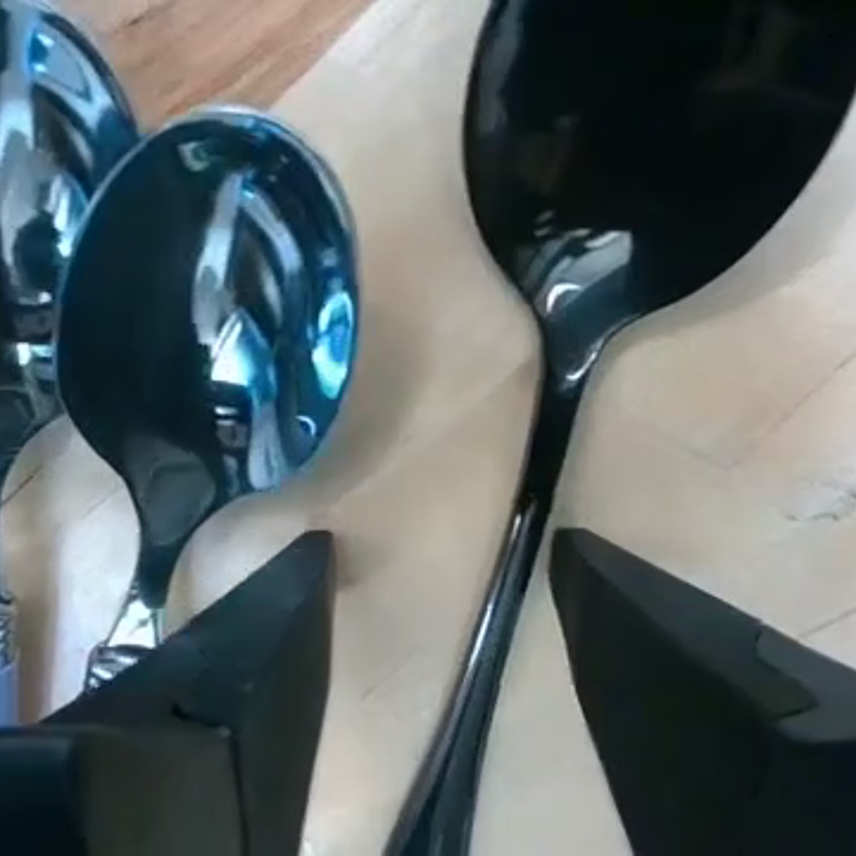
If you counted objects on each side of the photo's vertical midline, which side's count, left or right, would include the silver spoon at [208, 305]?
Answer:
left
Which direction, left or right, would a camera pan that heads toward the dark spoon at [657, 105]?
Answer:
right
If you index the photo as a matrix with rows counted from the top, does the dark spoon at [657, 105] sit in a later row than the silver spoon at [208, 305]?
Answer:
no
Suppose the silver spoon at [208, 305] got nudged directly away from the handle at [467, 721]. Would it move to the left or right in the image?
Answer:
left
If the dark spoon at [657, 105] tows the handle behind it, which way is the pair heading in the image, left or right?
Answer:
right
